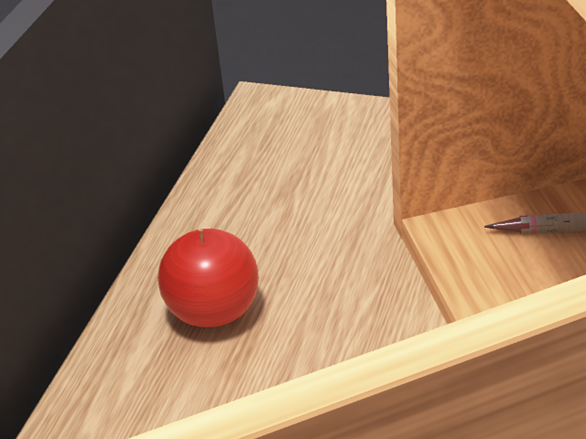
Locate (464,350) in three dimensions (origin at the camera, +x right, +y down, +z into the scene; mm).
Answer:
(44, 34, 316)

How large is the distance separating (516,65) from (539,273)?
0.440ft

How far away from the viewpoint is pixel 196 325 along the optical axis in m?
0.78

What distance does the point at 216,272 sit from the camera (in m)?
0.76

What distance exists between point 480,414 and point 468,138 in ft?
1.62

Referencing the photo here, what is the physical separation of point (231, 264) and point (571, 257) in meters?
0.22

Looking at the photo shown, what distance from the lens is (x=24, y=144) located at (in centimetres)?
73.5

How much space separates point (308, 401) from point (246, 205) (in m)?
0.59

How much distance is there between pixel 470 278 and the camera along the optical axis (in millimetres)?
784

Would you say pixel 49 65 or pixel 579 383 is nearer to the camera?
pixel 579 383

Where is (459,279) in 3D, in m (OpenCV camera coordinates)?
(0.106, 0.038, 0.784)

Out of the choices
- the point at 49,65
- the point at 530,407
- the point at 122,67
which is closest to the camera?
the point at 530,407

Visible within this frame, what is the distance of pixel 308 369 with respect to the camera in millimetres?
757

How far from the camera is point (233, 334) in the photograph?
0.79 m

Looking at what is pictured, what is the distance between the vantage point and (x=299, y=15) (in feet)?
7.71

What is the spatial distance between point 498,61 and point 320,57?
1.47 m

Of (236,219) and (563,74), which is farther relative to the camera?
(236,219)

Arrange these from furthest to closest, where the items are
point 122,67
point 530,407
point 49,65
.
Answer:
point 122,67, point 49,65, point 530,407

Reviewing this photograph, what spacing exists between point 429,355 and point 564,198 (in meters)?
0.55

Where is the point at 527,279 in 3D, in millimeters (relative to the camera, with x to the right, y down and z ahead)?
(149, 38, 779)

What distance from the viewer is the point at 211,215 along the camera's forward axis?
88.3 cm

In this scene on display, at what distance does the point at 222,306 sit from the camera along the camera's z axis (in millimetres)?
760

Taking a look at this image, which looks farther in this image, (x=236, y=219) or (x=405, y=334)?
(x=236, y=219)
